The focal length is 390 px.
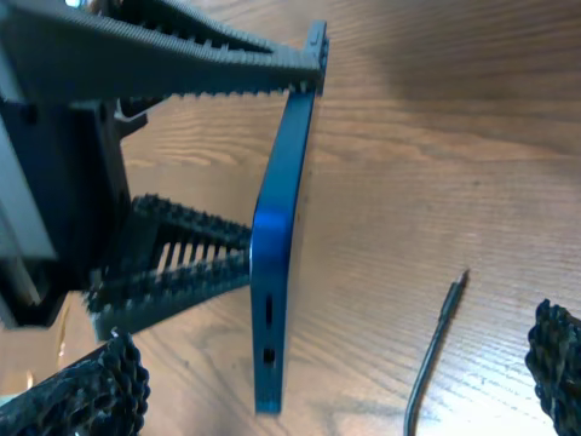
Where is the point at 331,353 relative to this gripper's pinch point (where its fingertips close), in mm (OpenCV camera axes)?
(27, 80, 238)

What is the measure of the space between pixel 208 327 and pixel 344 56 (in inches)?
13.16

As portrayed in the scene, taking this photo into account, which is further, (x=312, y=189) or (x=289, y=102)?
(x=312, y=189)

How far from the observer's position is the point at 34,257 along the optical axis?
11.6 centimetres

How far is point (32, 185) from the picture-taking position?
103 mm

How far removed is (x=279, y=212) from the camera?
0.259 feet

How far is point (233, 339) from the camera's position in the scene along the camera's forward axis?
43.3 cm

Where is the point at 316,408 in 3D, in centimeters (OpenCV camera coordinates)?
(2.3, 16.3, 33.5)

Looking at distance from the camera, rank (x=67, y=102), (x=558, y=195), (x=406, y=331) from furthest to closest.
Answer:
(x=406, y=331), (x=558, y=195), (x=67, y=102)

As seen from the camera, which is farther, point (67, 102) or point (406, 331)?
point (406, 331)

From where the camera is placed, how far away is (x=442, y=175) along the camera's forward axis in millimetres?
281

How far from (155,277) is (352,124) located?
25.0cm

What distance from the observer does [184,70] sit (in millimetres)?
97

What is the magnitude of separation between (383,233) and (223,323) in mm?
231

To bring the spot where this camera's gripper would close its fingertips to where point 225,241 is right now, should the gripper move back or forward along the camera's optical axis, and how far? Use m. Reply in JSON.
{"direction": "forward", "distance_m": 0.081}

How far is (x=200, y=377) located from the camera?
467 mm

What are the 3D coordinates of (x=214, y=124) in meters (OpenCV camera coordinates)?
(-0.099, -0.124, 0.530)

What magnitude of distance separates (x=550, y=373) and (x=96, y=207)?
0.512ft

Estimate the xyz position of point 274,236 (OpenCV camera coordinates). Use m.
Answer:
(-0.003, 0.004, 0.077)

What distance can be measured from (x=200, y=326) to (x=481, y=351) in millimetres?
336

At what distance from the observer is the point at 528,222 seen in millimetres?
233

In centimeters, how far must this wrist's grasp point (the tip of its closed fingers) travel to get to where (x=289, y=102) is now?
7.1

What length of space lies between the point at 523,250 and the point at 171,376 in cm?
44.7

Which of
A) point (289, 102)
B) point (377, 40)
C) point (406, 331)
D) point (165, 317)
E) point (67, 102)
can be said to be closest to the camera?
point (67, 102)

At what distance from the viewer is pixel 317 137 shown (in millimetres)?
383

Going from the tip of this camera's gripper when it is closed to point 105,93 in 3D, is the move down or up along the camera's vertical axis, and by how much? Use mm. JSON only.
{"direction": "up", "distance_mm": 63}

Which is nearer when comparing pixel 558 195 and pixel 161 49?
pixel 161 49
